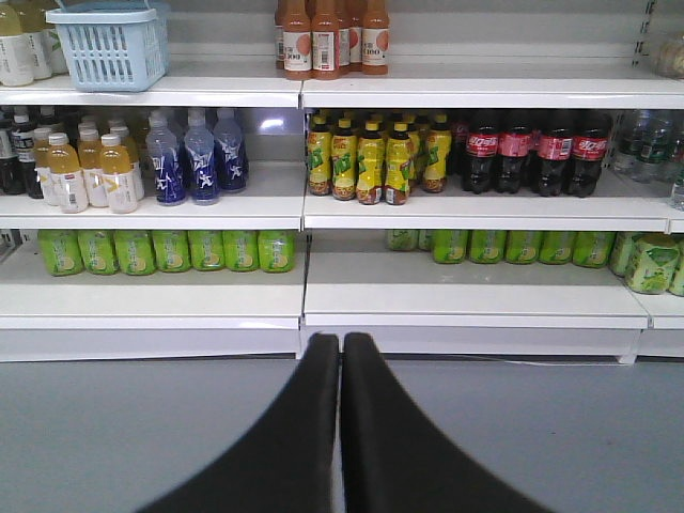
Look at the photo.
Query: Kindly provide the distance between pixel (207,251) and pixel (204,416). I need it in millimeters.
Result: Best guess: 454 mm.
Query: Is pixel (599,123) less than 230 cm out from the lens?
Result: yep
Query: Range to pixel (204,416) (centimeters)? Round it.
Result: 125 cm, roughly.
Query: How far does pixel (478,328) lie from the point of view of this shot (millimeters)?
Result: Roughly 1382 mm from the viewpoint.
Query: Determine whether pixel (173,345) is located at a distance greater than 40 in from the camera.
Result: yep
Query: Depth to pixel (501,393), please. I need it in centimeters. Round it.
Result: Depth: 133 cm.
